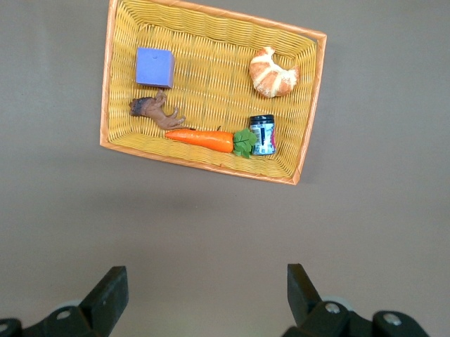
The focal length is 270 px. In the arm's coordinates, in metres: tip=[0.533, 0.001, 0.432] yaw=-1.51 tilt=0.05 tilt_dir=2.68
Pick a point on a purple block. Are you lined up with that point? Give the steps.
Purple block: at (155, 63)
Going straight down, the gripper lands at: (223, 170)
Offset right in the picture ≈ -0.121 m
Offset up in the picture ≈ 0.202 m
Picture right, in the arm's axes = (cos(yaw), sin(yaw)) = (cos(-1.51), sin(-1.51)) = (0.061, -0.998)
Picture up, in the arm's axes = (-sin(yaw), cos(yaw)) = (0.998, 0.061)
Move = offset right × picture right + offset up × picture up = -0.121 × (0.061, -0.998) + 0.202 × (0.998, 0.061) = (0.194, 0.133) m
Target = tip + move = (0.533, 0.001) + (0.194, 0.133) = (0.727, 0.134) m
Length of the move = √(0.194² + 0.133²) = 0.235 m
Lined up (within 0.02 m)? 0.235 ≥ 0.02, so no
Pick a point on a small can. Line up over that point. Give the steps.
Small can: at (261, 124)
Going straight down, the gripper lands at: (223, 170)
Offset right in the picture ≈ 0.075 m
Offset up in the picture ≈ 0.088 m
Picture right, in the arm's axes = (cos(yaw), sin(yaw)) = (cos(-1.51), sin(-1.51)) = (0.061, -0.998)
Picture up, in the arm's axes = (-sin(yaw), cos(yaw)) = (0.998, 0.061)
Move = offset right × picture right + offset up × picture up = 0.075 × (0.061, -0.998) + 0.088 × (0.998, 0.061) = (0.092, -0.069) m
Target = tip + move = (0.533, 0.001) + (0.092, -0.069) = (0.625, -0.068) m
Length of the move = √(0.092² + (-0.069)²) = 0.115 m
Already lined up (within 0.02 m)? 0.115 ≥ 0.02, so no
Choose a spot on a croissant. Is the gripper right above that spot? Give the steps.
Croissant: at (274, 81)
Going straight down, the gripper lands at: (223, 170)
Offset right in the picture ≈ 0.099 m
Offset up in the picture ≈ 0.169 m
Picture right, in the arm's axes = (cos(yaw), sin(yaw)) = (cos(-1.51), sin(-1.51)) = (0.061, -0.998)
Picture up, in the arm's axes = (-sin(yaw), cos(yaw)) = (0.998, 0.061)
Move = offset right × picture right + offset up × picture up = 0.099 × (0.061, -0.998) + 0.169 × (0.998, 0.061) = (0.175, -0.088) m
Target = tip + move = (0.533, 0.001) + (0.175, -0.088) = (0.708, -0.087) m
Length of the move = √(0.175² + (-0.088)²) = 0.196 m
Lined up (within 0.02 m)? 0.196 ≥ 0.02, so no
